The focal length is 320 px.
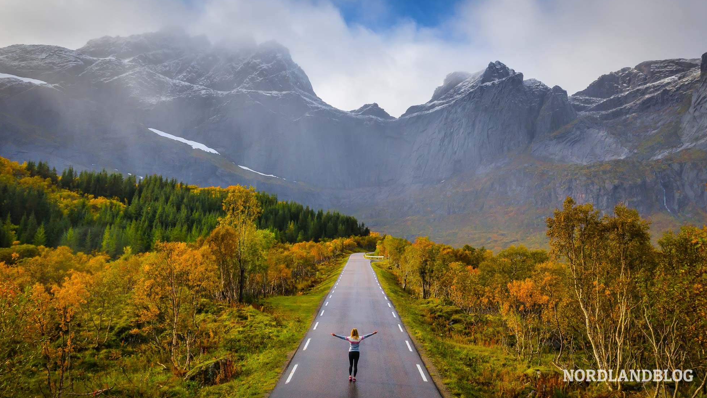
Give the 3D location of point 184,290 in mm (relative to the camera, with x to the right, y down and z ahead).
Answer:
(-11992, 6523, 22787)

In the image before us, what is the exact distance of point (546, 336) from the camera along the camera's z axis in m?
38.0

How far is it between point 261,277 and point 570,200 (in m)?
51.7

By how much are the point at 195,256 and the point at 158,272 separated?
262cm

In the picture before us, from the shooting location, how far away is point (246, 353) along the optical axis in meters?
21.6

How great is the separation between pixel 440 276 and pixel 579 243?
3231 centimetres

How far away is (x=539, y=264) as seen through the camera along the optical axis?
141ft

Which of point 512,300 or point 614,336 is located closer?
point 614,336

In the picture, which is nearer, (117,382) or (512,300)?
(117,382)

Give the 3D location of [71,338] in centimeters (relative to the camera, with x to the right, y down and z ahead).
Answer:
(-2048, 1019, 2333)

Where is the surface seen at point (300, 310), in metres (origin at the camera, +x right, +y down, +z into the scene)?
(-5.54, 11.60, 33.35)

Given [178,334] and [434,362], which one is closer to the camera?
[434,362]

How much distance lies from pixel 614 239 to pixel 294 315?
25712 millimetres

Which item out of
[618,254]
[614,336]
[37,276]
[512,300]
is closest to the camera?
[618,254]

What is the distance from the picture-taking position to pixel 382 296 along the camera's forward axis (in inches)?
1603

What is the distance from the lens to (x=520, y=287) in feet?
113

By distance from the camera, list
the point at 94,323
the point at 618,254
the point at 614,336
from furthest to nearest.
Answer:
the point at 94,323
the point at 614,336
the point at 618,254

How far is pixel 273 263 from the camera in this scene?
2251 inches

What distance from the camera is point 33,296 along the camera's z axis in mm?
16083

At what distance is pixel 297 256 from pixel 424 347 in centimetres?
5339

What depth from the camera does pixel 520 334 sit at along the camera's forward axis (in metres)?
32.9

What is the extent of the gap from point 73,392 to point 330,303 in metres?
22.0

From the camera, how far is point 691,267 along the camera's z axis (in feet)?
38.9
